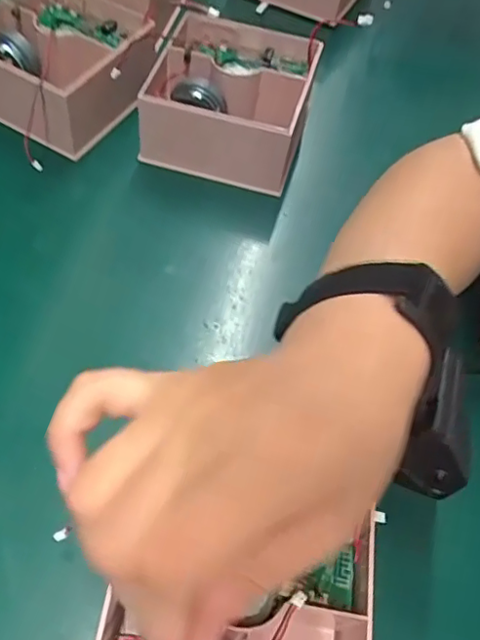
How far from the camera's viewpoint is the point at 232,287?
0.352m

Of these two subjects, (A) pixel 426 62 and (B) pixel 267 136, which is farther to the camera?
(A) pixel 426 62

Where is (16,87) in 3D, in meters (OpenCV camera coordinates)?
(-0.148, -0.149, 0.375)

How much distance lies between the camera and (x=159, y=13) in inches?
16.77

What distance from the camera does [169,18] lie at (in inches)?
16.74

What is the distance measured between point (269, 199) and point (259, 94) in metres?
0.067

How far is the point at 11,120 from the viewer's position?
0.402m

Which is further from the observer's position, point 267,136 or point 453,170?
point 267,136

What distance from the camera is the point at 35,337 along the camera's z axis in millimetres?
316

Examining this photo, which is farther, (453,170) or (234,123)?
(234,123)

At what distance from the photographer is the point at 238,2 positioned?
0.543 m

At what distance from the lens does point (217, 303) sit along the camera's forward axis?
34.1 cm

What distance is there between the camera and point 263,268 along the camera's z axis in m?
0.358

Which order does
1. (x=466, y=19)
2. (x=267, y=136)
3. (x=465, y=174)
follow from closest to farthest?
(x=465, y=174) → (x=267, y=136) → (x=466, y=19)

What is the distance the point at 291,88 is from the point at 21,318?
22.7cm

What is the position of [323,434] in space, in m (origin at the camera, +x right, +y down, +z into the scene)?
(0.022, 0.032, 0.152)

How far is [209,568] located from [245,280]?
0.243 metres

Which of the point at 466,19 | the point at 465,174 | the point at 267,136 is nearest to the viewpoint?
the point at 465,174

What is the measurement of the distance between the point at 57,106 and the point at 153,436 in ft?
0.949

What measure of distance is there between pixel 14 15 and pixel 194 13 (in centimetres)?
12.5

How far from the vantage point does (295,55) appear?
1.385 feet

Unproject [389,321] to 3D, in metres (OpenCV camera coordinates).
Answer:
(0.052, 0.002, 0.209)

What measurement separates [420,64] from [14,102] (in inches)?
14.26
